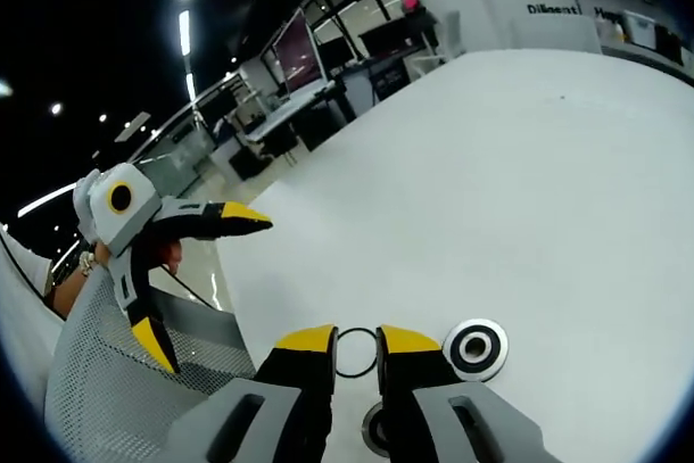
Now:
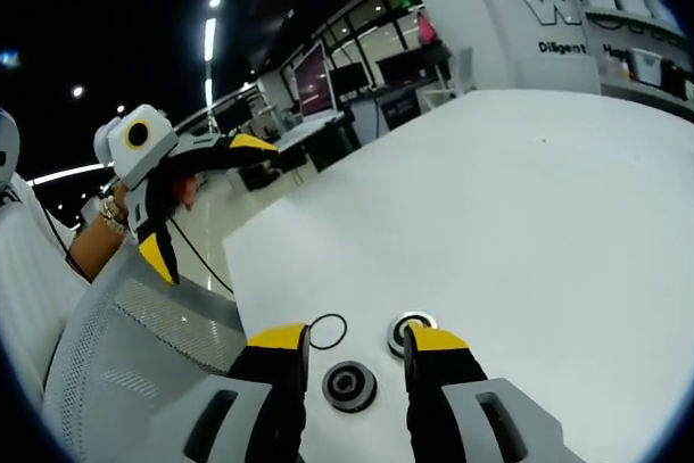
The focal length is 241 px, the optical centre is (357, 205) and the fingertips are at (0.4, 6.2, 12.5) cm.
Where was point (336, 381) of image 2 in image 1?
[380, 427]
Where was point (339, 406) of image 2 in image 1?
[381, 453]
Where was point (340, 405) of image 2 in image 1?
[382, 453]
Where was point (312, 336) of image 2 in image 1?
[338, 354]
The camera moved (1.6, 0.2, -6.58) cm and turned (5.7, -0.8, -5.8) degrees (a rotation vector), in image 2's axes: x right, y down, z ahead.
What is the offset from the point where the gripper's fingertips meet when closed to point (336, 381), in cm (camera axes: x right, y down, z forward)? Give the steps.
In image 1: (380, 427)
Lens distortion: too large to triangulate
Depth by eye: about 15.1 cm
Right of the camera: about -1.7 cm
Down from the camera: about 13.7 cm
From the fingertips = (right, down, depth) - fingertips = (-1.7, 13.7, 15.1) - (0.4, 6.2, 12.5) = (-2.1, 7.5, 2.6) cm
Between the fingers? no
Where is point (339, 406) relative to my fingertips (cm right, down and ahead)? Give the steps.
In image 1: (381, 453)
Lens distortion: too large to triangulate
Depth by eye: about 13.4 cm
Right of the camera: about -1.3 cm
Down from the camera: about 15.1 cm
From the fingertips = (right, down, depth) - fingertips = (-1.3, 15.1, 13.4) - (0.4, 6.2, 12.5) = (-1.7, 8.9, 0.9) cm
Between the fingers? no
